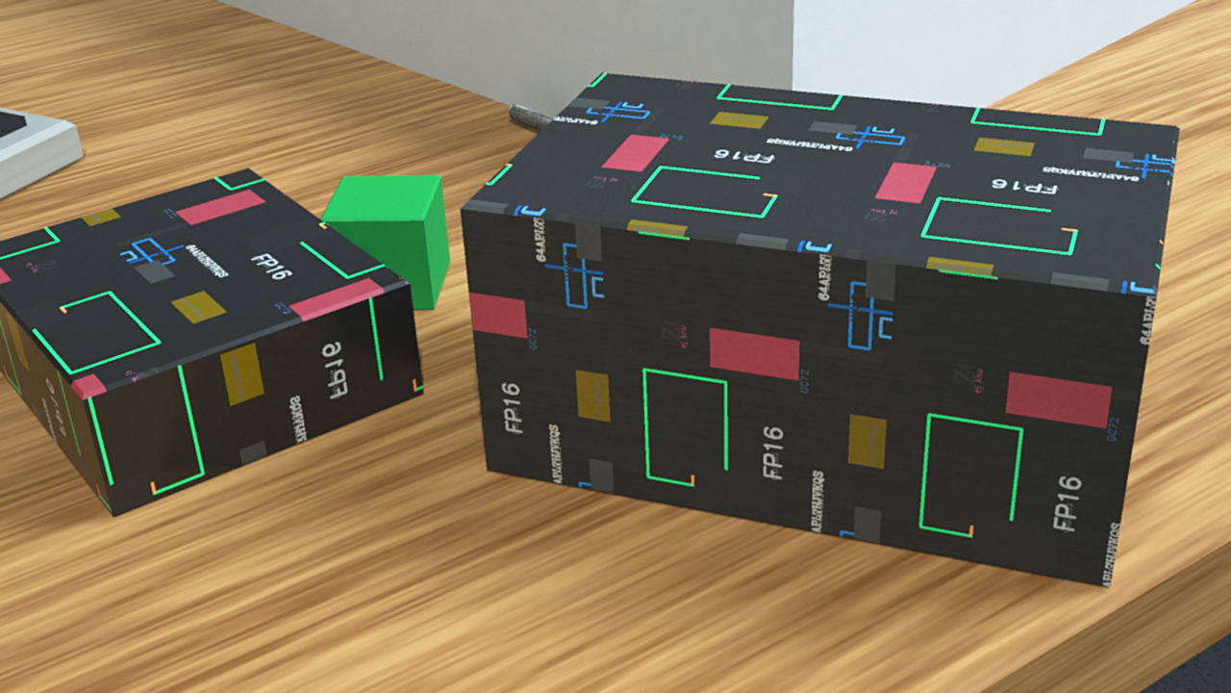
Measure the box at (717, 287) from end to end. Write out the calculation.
Actual size ~ 12.1 cm
Edges: (463, 247), (1146, 357)
Size in pixels = sqrt((1146 - 463)**2 + (357 - 247)**2) = 692 px
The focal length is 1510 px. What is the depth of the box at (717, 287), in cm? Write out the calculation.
Depth = focal length * actual size / size in pixels = 1510 * 12.1 / 692 = 26.4 cm
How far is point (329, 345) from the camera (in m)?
0.313
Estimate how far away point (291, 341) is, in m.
0.307
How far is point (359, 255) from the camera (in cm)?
33.0
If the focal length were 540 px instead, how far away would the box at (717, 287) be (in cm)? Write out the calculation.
Depth = focal length * actual size / size in pixels = 540 * 12.1 / 692 = 9.4 cm
